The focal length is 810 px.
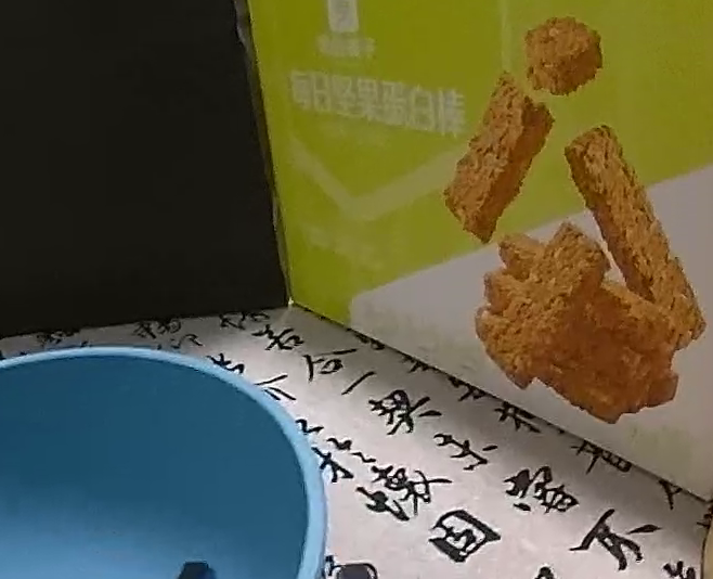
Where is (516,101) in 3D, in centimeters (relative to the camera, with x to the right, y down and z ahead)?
(5.0, -5.8, 24.2)

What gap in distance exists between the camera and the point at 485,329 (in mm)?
290

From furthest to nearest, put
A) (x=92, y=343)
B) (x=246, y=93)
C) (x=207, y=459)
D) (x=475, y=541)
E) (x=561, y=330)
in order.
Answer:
(x=92, y=343), (x=246, y=93), (x=561, y=330), (x=475, y=541), (x=207, y=459)

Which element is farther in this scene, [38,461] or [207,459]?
[38,461]

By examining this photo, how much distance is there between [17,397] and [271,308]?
185mm

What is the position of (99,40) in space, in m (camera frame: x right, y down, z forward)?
(-0.108, -0.110, 0.326)

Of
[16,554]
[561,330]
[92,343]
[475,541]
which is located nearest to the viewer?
[16,554]

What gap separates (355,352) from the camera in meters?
0.342

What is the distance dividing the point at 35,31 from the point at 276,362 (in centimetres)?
18.2

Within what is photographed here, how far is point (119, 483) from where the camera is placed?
0.675ft

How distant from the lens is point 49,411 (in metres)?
0.211

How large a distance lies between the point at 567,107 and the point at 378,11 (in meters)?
0.080

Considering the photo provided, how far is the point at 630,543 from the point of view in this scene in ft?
0.746

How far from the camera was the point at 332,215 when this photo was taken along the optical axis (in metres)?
0.334

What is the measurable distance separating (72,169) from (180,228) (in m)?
0.058

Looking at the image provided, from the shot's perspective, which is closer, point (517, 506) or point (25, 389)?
point (25, 389)

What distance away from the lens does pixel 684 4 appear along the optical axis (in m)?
0.189

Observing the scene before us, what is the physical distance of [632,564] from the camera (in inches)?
8.66

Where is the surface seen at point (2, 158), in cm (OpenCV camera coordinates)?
(-16.4, -6.5, 35.1)

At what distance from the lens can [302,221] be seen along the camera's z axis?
35.1 cm

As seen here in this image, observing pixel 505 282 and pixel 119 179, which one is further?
pixel 119 179

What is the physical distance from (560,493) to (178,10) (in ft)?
0.790

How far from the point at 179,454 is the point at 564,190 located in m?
0.137
